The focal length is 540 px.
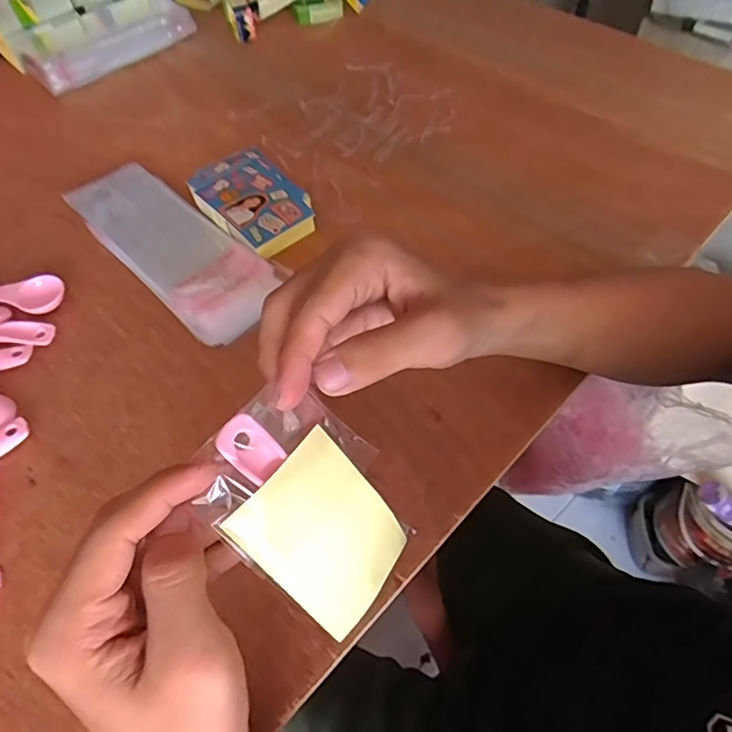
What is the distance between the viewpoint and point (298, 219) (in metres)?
0.446

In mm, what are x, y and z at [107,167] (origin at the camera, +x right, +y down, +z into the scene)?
(-262, -201, 550)

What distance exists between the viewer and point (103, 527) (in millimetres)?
186

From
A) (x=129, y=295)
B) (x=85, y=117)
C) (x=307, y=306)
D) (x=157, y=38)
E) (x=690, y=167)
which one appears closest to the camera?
(x=307, y=306)

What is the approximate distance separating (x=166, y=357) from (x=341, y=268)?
224mm

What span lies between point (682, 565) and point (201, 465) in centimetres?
119.1

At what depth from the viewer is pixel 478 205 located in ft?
1.632

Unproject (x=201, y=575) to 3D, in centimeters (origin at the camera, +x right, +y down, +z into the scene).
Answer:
(-5.8, 7.4, 19.0)

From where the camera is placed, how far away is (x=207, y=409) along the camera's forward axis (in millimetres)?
378

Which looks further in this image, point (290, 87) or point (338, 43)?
point (338, 43)

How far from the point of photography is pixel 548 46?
63.1 centimetres

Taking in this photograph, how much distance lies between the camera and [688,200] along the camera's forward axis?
49.3cm

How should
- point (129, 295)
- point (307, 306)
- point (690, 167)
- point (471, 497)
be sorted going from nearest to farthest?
point (307, 306), point (471, 497), point (129, 295), point (690, 167)

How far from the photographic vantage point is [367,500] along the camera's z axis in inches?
10.14

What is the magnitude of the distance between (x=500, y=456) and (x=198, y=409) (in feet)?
0.682

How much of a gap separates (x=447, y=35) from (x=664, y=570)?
3.577 ft

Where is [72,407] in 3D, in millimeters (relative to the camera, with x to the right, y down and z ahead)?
(-207, 30, 384)

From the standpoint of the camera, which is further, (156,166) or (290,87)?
(290,87)

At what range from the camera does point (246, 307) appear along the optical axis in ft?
1.371

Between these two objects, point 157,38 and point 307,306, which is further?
point 157,38

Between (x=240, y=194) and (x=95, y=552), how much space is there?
0.344m

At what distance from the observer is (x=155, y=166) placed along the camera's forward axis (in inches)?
21.41

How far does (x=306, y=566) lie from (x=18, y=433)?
0.789 ft
